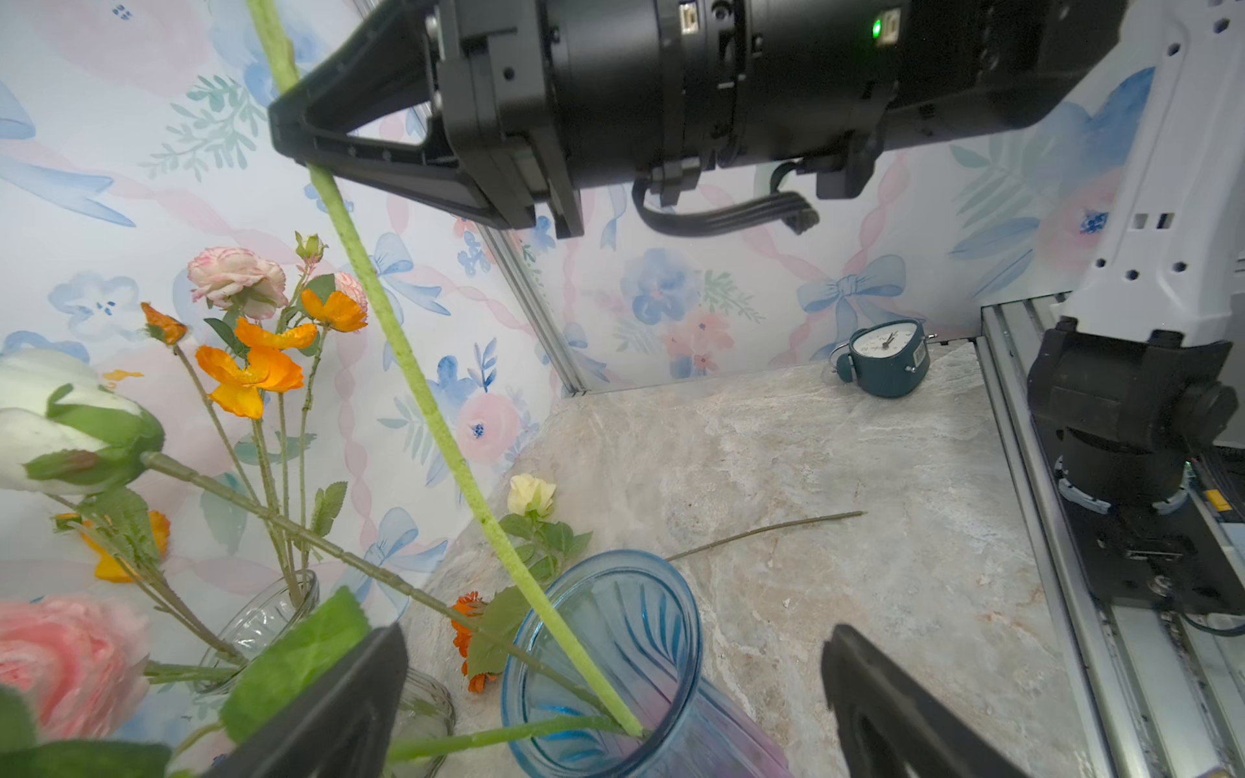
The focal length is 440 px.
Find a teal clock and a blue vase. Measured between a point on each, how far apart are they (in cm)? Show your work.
Teal clock: at (884, 354), depth ≈ 52.6 cm
Blue vase: at (624, 601), depth ≈ 23.7 cm
Offset across the image ≈ 35.5 cm
Depth offset = 52.6 - 23.7 = 28.9 cm
Distance = √(offset across the image² + depth offset²) = √(35.5² + 28.9²) = 45.8 cm
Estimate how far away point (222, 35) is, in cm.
53.9
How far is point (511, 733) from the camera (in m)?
0.186
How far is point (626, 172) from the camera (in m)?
0.148
